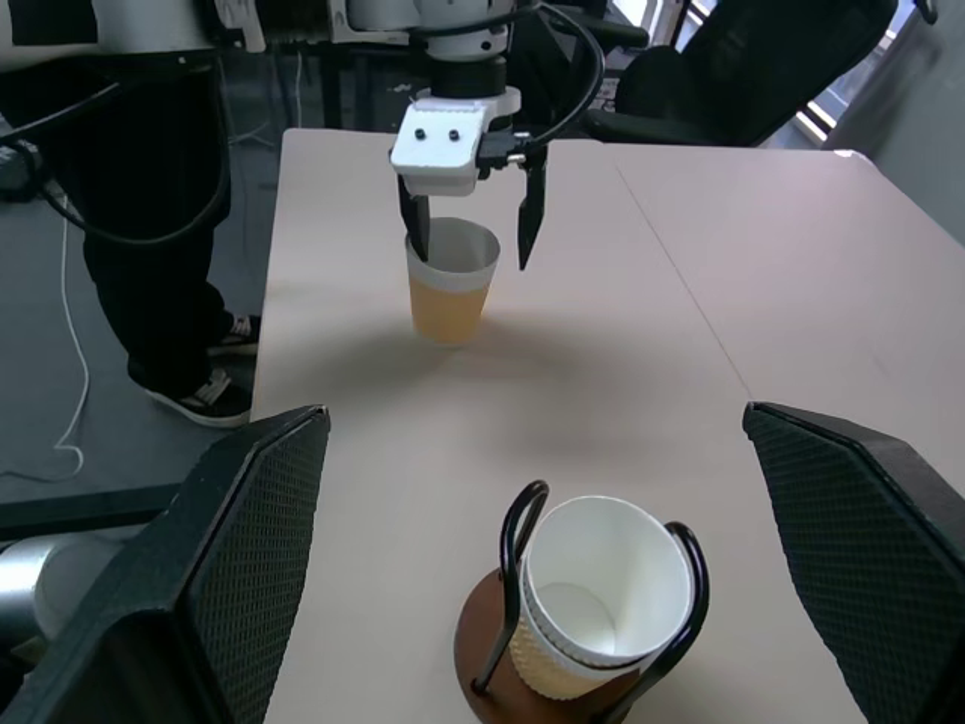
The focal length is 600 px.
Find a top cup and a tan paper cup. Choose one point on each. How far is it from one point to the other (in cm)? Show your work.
Top cup: pixel (638, 576), depth ≈ 29.0 cm
Tan paper cup: pixel (450, 285), depth ≈ 42.1 cm
Difference across the image ≈ 18.7 cm
Depth difference = 42.1 - 29.0 = 13.1 cm
Distance = sqrt(difference across the image^2 + depth difference^2) = sqrt(18.7^2 + 13.1^2) = 22.8 cm
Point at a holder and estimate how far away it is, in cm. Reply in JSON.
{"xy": [498, 694], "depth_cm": 30.6}
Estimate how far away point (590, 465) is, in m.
0.41
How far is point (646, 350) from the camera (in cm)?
49.8
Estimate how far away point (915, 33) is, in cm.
110.9
